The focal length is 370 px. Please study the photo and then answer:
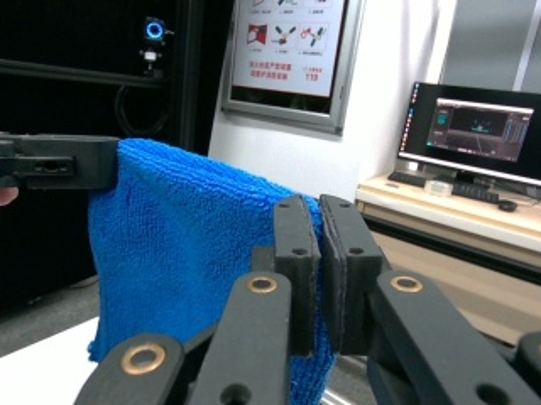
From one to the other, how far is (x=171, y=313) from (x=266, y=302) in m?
0.140

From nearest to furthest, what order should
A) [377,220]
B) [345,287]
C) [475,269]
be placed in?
[345,287] < [377,220] < [475,269]

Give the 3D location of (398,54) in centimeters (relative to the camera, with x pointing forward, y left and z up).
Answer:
(149.8, -52.8, 61.1)

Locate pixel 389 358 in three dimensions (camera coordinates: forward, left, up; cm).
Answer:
(7.0, -2.3, -3.0)

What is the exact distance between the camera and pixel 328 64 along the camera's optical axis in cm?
139.8

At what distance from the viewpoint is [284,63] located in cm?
150.8

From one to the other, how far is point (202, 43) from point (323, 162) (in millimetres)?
685

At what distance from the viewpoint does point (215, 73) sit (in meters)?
1.495

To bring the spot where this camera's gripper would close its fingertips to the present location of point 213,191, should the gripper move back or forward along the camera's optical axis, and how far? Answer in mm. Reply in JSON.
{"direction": "forward", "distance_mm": 39}

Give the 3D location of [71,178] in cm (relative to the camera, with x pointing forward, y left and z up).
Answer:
(17.3, 9.3, 1.1)

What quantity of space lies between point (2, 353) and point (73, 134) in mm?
841

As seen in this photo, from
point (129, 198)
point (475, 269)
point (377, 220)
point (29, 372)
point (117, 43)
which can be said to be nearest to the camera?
point (129, 198)

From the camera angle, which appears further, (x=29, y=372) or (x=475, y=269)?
(x=475, y=269)

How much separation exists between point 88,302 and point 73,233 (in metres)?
0.332

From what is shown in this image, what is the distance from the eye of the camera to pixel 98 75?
125.6 centimetres

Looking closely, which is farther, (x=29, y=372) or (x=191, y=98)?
(x=191, y=98)

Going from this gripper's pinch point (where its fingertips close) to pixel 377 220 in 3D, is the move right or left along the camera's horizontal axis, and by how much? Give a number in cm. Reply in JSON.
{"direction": "right", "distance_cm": 30.8}

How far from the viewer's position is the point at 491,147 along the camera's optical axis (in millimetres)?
1500

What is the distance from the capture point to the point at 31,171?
165 mm

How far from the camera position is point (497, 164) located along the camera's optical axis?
1494 mm

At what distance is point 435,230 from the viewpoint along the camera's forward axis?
4.213ft

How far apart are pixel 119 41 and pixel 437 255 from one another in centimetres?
141.9

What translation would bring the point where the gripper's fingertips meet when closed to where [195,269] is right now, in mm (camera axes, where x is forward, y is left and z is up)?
(59, 46, -25)

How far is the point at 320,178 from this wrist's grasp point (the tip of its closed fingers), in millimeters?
1423

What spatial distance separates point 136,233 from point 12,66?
3.858ft

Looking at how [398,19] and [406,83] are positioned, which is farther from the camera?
[406,83]

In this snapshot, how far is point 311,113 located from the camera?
1.467m
